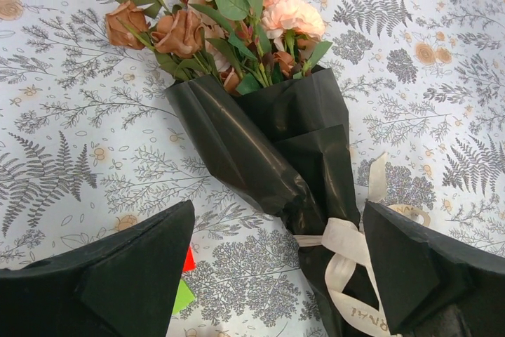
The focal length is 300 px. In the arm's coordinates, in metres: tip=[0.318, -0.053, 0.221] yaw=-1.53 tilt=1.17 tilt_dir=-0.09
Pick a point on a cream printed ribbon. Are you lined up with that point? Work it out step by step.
Cream printed ribbon: at (341, 239)
Where the gripper would land, going straight down: (226, 235)
Error right in the picture: about 0.101 m
Error up in the picture: about -0.006 m
Picture right, in the arm's axes = (cos(yaw), sin(yaw)) = (cos(-1.53), sin(-1.53)) = (0.041, -0.999)
Picture up, in the arm's axes = (-sin(yaw), cos(yaw)) = (0.999, 0.041)
Move = error right * picture right + error up * picture up = 0.101 * (0.041, -0.999) + (-0.006) * (0.999, 0.041) = (-0.002, -0.101) m
Target = tip + move = (0.318, -0.053) + (-0.002, -0.101) = (0.316, -0.154) m
Length of the move = sqrt((-0.002)^2 + (-0.101)^2) = 0.101 m
Lined up (within 0.02 m)? 0.101 >= 0.02, so no
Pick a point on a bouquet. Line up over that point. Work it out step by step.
Bouquet: at (255, 98)
Where the gripper would land, going straight down: (226, 235)
Error right in the picture: about 0.010 m
Error up in the picture: about 0.125 m
Picture right, in the arm's axes = (cos(yaw), sin(yaw)) = (cos(-1.53), sin(-1.53)) = (0.041, -0.999)
Picture up, in the arm's axes = (-sin(yaw), cos(yaw)) = (0.999, 0.041)
Move = error right * picture right + error up * picture up = 0.010 * (0.041, -0.999) + 0.125 * (0.999, 0.041) = (0.125, -0.005) m
Target = tip + move = (0.318, -0.053) + (0.125, -0.005) = (0.443, -0.058) m
Length of the move = sqrt(0.125^2 + (-0.005)^2) = 0.125 m
Lined up before the move (within 0.02 m)? 0.125 >= 0.02, so no
